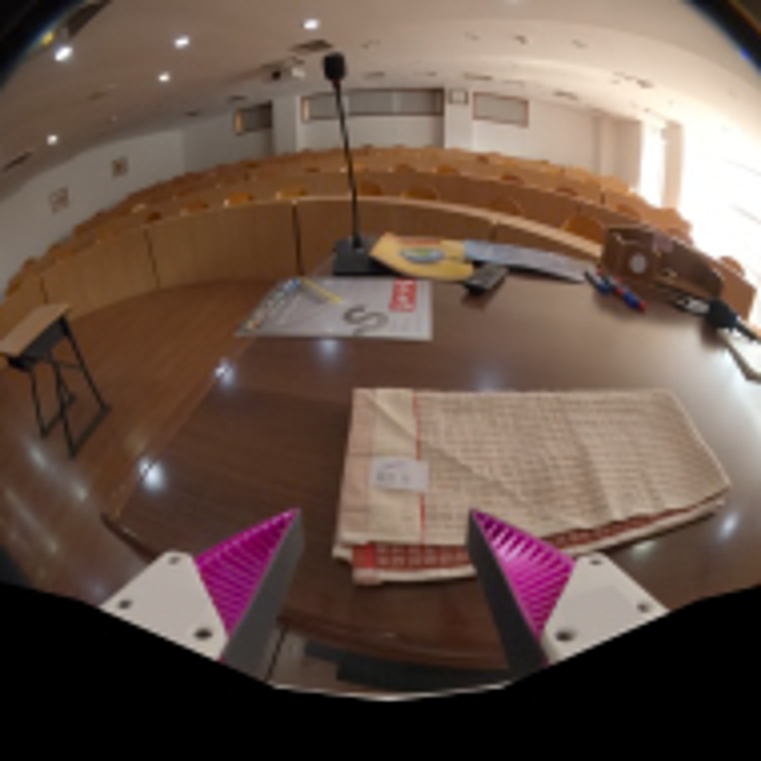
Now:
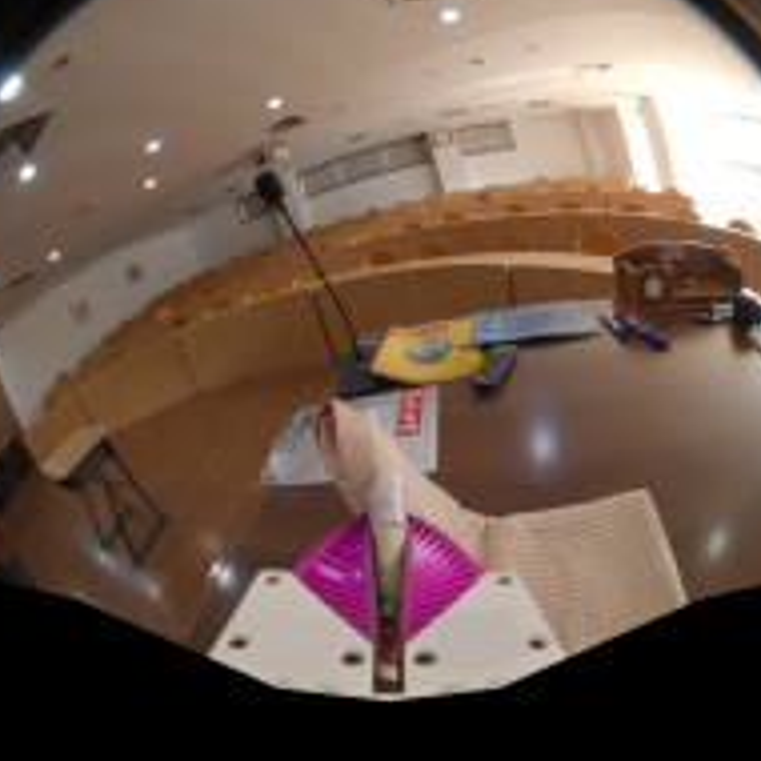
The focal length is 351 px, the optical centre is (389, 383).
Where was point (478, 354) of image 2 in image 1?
[470, 267]
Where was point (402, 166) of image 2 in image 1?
[410, 113]
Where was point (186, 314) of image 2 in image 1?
[162, 210]
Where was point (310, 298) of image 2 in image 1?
[291, 211]
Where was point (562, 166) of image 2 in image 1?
[568, 155]
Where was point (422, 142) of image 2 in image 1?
[437, 95]
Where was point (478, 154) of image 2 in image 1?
[488, 121]
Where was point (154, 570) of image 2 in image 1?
[87, 462]
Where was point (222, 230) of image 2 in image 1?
[215, 136]
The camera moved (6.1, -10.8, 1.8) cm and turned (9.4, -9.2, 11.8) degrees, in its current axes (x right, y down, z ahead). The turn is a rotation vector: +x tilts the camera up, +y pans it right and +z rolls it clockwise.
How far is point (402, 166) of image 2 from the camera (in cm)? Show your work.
In image 1: (410, 113)
Lens distortion: too large to triangulate
Depth ≈ 599.0 cm
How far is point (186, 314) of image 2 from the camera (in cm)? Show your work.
In image 1: (162, 210)
Lens distortion: too large to triangulate
Depth ≈ 411.8 cm
